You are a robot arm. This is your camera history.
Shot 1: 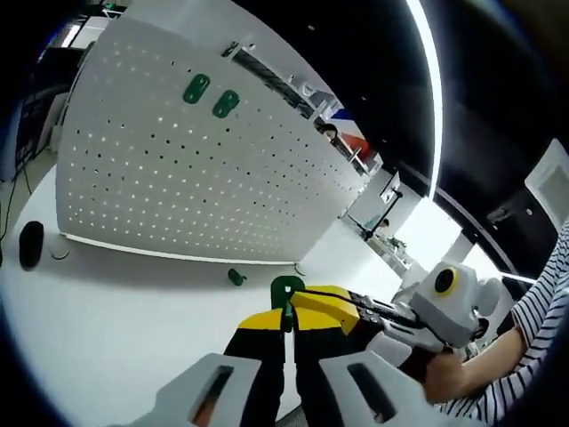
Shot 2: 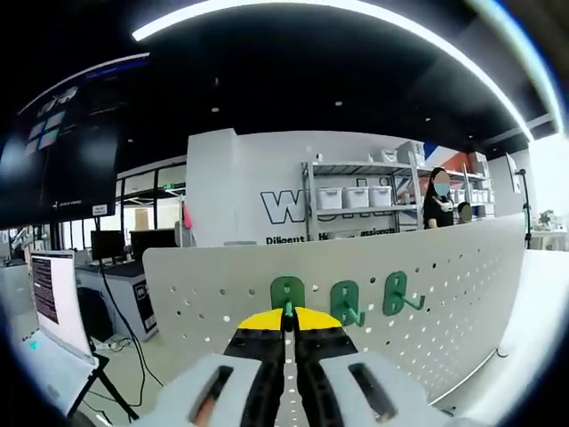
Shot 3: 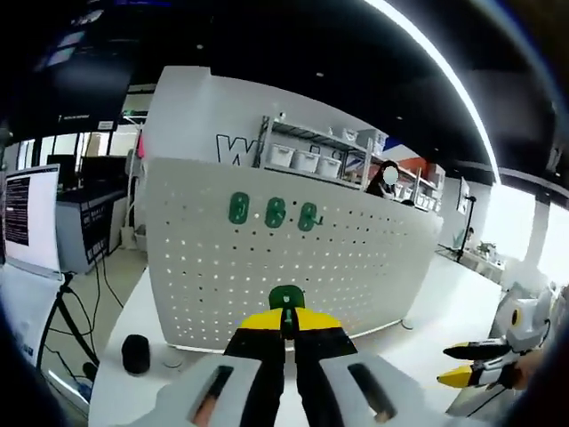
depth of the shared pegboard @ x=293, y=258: 11.8 inches
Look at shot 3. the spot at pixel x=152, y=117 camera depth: 72.5 inches
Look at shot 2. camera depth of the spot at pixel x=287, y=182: 105.6 inches
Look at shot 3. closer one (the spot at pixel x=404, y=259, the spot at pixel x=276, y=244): the spot at pixel x=276, y=244
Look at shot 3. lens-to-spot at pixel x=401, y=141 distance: 131.9 inches
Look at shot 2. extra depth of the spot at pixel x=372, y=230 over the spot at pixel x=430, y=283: 99.9 inches
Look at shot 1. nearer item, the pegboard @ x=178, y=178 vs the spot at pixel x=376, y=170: the pegboard @ x=178, y=178
